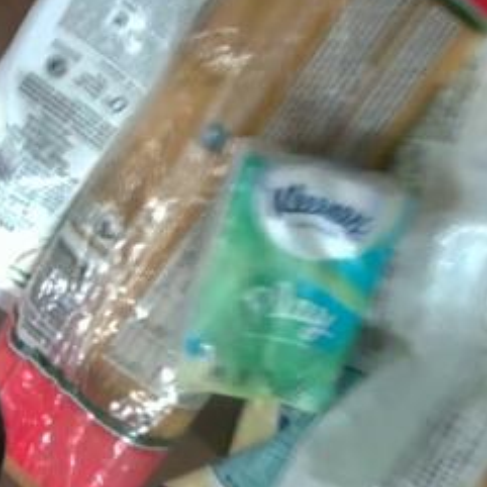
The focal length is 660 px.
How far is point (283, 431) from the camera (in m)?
0.21
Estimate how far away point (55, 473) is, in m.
0.24
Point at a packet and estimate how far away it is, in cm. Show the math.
Location: (312, 217)
Opposite edges: (258, 396), (330, 164)
Size in the image = √((330 - 258)² + (396 - 164)²) = 243 px
True size ≈ 7.2 cm
Distance = focal length × true size / size in the image = 660 × 7.2 / 243 = 19.6 cm
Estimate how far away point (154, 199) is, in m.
0.22
